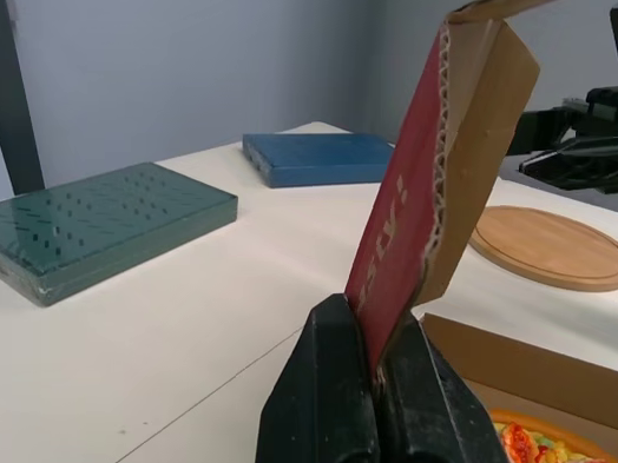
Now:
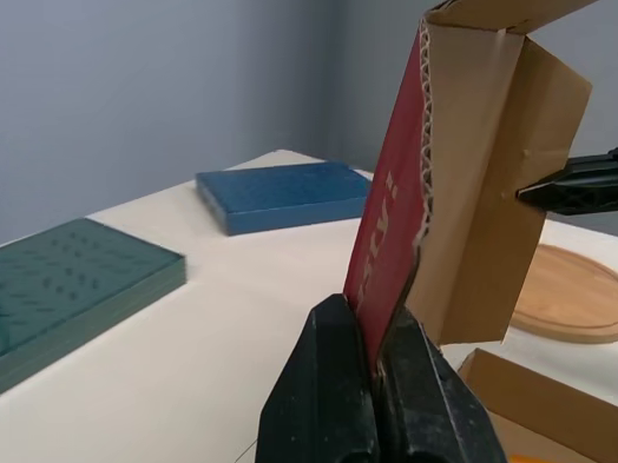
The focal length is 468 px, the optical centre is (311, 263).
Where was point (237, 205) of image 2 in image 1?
[280, 162]
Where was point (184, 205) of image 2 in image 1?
[232, 161]
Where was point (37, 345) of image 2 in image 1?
[123, 250]
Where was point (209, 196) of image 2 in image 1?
[255, 154]
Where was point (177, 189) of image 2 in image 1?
[225, 148]
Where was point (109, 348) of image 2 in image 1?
[177, 260]
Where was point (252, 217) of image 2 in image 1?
[294, 172]
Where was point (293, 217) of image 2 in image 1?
[328, 176]
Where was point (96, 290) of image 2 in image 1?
[166, 215]
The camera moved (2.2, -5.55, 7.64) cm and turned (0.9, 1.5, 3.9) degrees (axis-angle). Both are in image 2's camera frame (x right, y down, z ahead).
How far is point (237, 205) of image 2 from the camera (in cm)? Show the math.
Match in image 1: (280, 162)
Lens distortion: small
Without the rotation = (280, 162) rotated by (-0.9, -1.5, -3.9) degrees = (261, 172)
Disparity in y = 172 - 205 = -33 px
Pixels from centre = 172 - 263 = -91 px
Depth = (focal length * move down - pixels from centre * move ahead) / disparity = (468 * (-5.55) - (-91) * 7.64) / (-33) = (-2597.4 - (-695.24)) / (-33) = -1902.16 / (-33) = 57.6 cm
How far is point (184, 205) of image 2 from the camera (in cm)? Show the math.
Match in image 1: (232, 161)
Lens distortion: small
Without the rotation = (232, 161) rotated by (-0.9, -1.5, -3.9) degrees = (213, 174)
Disparity in y = 174 - 205 = -31 px
Pixels from centre = 174 - 263 = -89 px
Depth = (focal length * move down - pixels from centre * move ahead) / disparity = (468 * (-5.55) - (-89) * 7.64) / (-31) = (-2597.4 - (-679.96)) / (-31) = -1917.44 / (-31) = 61.9 cm
